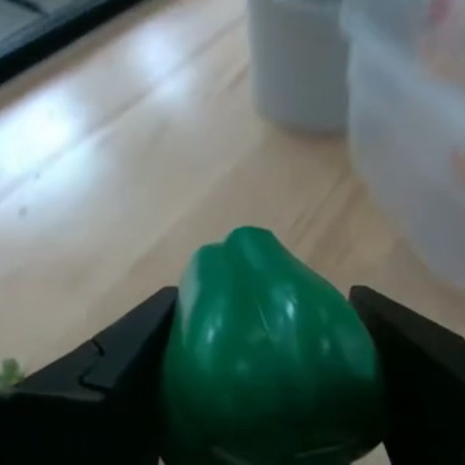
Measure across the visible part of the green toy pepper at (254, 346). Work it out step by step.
True size ≈ 3.8 cm
Edge pixels: (168, 346), (373, 346)
Size in pixels = 373 - 168 = 205 px
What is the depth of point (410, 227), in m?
0.192
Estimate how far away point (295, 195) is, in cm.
21.9
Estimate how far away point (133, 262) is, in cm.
20.0
